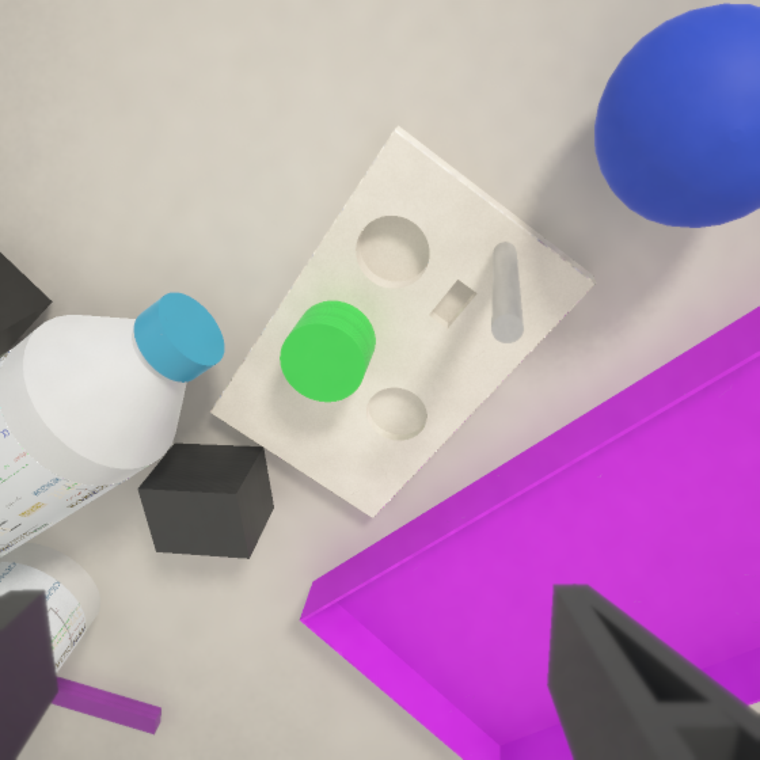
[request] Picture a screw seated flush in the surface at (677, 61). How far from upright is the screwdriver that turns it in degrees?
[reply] 49
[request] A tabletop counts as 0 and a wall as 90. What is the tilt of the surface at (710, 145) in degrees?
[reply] 10
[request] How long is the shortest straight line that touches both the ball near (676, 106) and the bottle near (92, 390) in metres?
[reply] 0.142
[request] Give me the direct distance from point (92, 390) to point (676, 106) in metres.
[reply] 0.195
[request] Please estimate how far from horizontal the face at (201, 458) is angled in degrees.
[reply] 90
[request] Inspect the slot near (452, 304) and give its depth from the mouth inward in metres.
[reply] 0.006
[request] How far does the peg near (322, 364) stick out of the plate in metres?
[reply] 0.023
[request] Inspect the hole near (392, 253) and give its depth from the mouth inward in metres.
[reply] 0.008
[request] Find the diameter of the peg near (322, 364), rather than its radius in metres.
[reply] 0.031
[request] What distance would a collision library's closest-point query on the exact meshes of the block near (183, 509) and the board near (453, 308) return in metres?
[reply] 0.007
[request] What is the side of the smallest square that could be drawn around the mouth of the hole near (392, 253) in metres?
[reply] 0.027
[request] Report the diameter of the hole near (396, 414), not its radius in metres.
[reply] 0.025
